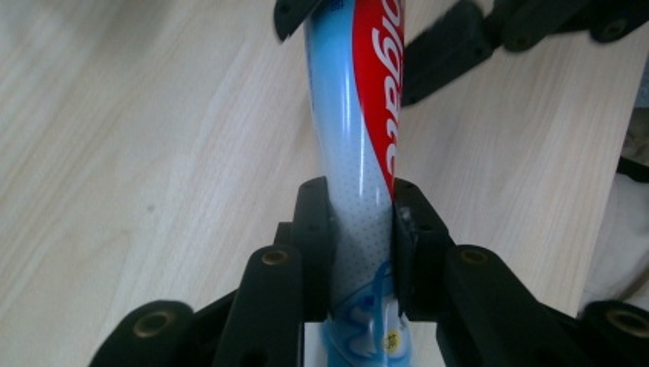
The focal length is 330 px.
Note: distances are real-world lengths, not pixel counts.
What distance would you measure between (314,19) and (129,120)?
12.0 cm

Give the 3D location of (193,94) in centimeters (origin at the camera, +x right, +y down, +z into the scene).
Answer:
(-6.5, -4.5, 16.5)

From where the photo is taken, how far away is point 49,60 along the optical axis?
155 mm

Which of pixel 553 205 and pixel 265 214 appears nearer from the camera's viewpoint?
pixel 265 214

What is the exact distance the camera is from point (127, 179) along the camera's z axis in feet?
0.51

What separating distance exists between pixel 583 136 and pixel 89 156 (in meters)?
0.27

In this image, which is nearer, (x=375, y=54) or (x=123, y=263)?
(x=375, y=54)

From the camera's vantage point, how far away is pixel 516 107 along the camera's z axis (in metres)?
0.20

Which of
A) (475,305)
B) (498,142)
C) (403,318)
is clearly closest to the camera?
(475,305)

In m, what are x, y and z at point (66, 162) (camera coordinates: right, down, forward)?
(-0.119, -0.010, 0.152)

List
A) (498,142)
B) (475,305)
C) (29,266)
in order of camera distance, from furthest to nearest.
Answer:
(498,142), (29,266), (475,305)

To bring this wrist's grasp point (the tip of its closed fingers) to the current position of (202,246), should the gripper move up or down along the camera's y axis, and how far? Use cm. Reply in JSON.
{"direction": "down", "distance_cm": 2.3}

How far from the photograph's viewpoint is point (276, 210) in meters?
0.17

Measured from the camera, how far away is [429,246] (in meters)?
0.07

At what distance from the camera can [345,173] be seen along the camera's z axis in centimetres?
8.1

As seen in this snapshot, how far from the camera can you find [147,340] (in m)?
0.05

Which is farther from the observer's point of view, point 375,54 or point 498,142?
point 498,142

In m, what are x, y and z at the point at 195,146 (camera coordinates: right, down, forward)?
(-0.063, -0.018, 0.162)

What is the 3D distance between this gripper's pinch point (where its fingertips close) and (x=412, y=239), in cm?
4.0

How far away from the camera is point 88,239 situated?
15.0 centimetres

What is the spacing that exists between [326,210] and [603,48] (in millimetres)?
240

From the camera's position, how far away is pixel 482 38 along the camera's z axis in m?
0.10

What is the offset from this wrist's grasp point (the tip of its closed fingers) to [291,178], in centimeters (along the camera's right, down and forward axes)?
(-2.6, -1.0, 5.5)

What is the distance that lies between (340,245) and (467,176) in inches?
5.06

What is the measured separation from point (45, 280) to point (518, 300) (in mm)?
181

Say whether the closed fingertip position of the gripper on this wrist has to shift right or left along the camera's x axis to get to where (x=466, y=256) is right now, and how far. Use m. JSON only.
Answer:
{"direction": "right", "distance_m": 0.021}

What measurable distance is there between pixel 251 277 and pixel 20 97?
163mm
